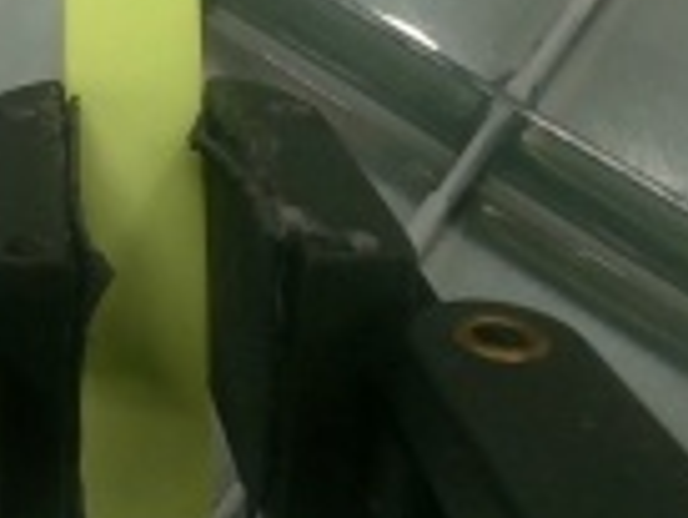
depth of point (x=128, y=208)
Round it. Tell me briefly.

Looking through the camera, point (x=128, y=208) is about 9cm away.

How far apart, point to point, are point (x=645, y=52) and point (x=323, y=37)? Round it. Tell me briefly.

Measured point to point, point (x=645, y=52) and point (x=323, y=37) are 5cm apart.

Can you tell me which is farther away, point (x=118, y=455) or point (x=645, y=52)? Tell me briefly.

Looking at point (x=118, y=455) and point (x=645, y=52), the one further back is point (x=645, y=52).

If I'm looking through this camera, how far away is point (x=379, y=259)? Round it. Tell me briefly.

Point (x=379, y=259) lies at roughly 8cm from the camera.

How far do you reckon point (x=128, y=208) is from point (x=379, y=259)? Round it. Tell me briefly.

The direct distance between point (x=128, y=208) and point (x=379, y=259) works out to 3cm.

